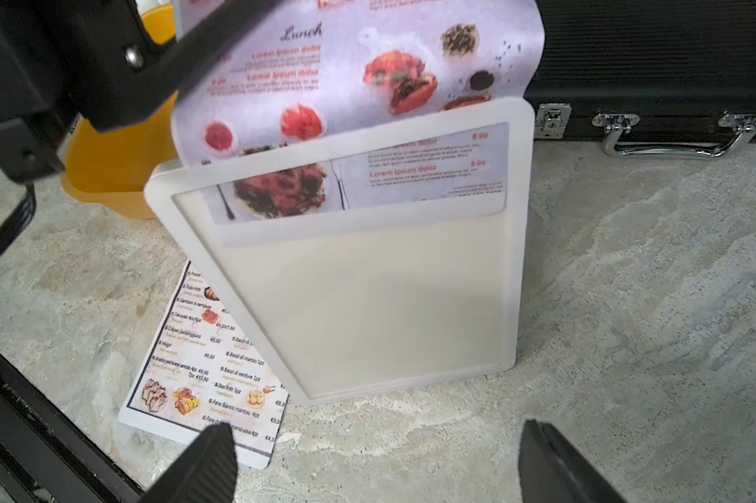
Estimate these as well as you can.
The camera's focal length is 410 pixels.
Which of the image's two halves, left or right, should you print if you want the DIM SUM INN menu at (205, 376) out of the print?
right
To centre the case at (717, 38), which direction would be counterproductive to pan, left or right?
left
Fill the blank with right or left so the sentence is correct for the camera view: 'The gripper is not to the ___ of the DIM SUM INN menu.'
left
